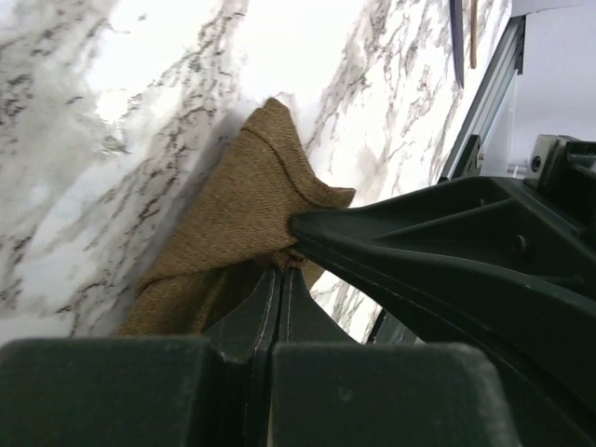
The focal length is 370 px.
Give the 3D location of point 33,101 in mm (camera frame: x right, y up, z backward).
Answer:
(-70, 33, -94)

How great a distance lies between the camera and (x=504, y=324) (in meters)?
0.09

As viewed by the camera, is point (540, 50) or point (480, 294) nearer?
point (480, 294)

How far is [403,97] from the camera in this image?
0.27 m

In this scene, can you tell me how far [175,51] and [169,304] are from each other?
0.09m

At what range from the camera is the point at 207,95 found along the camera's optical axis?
5.35 inches

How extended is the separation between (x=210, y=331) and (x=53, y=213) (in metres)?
0.06

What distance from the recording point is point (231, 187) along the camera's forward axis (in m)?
0.13

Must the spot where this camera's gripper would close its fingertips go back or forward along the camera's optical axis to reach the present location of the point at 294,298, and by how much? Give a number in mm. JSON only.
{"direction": "back", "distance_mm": 43}

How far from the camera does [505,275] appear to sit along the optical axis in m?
0.09

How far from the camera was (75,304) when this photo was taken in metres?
0.12

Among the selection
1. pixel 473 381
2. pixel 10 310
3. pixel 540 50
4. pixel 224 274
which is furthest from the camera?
pixel 540 50

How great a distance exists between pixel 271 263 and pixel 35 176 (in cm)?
8.2

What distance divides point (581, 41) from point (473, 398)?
66.1 centimetres

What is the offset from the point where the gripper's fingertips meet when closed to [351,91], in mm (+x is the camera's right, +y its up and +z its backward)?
(37, 99, -66)

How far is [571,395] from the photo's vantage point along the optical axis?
0.08 meters

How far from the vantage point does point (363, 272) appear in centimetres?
12.4

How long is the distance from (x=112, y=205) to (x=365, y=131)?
170 millimetres

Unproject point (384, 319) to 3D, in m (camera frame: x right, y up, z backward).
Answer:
(0.082, -0.090, -0.356)

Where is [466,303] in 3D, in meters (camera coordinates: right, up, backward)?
(0.046, -0.021, -0.101)

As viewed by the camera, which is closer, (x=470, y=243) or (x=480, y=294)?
(x=480, y=294)

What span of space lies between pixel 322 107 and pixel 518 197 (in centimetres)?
11.0

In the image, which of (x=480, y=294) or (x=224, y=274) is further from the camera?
(x=224, y=274)

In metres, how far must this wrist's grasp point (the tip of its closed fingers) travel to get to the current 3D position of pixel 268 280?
0.03

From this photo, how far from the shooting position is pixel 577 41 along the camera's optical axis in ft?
1.65

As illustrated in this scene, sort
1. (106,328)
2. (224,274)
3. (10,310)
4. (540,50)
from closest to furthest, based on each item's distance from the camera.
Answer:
(10,310)
(106,328)
(224,274)
(540,50)

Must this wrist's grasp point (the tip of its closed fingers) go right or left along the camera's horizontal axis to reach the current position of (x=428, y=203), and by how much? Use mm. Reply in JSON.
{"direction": "right", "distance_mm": 57}
